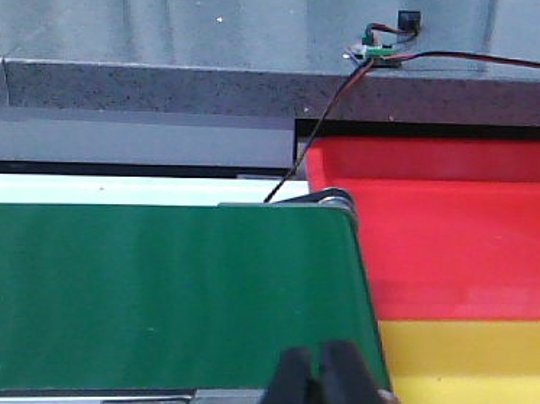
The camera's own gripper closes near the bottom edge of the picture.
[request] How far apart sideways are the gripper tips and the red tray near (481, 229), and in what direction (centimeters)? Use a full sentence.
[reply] Lining my fingers up with the red tray near (481, 229) takes a sideways move of 12.6 cm to the right.
